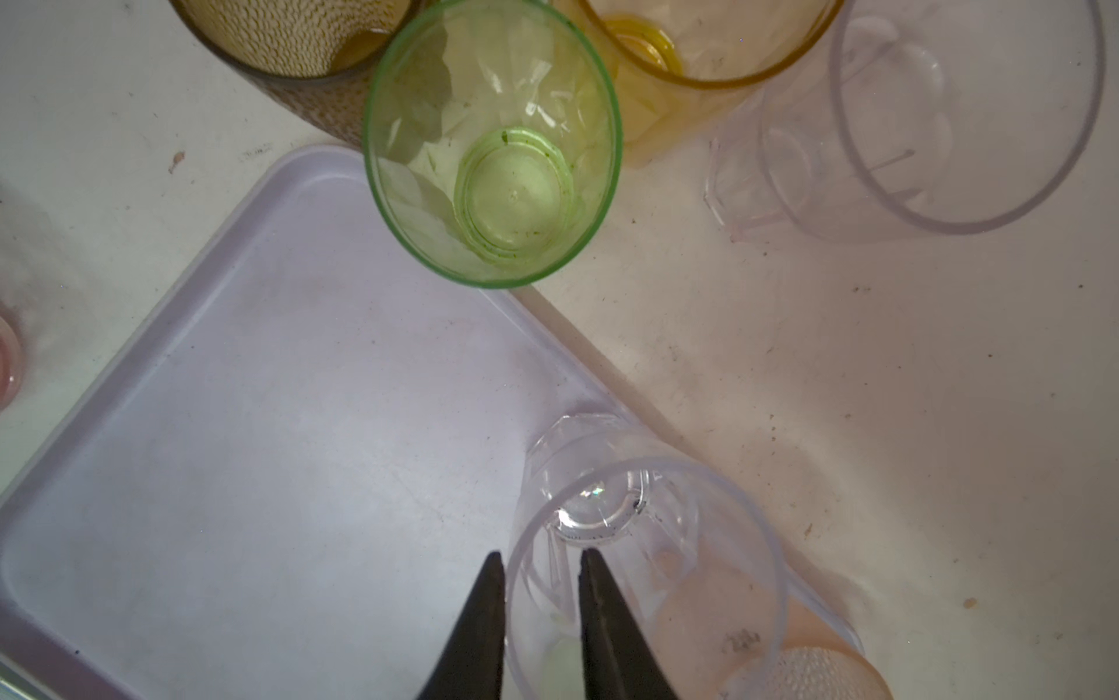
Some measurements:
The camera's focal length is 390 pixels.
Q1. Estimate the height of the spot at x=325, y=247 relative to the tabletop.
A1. ~0.00 m

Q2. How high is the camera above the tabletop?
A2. ~0.19 m

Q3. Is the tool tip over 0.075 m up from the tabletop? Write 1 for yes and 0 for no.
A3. 1

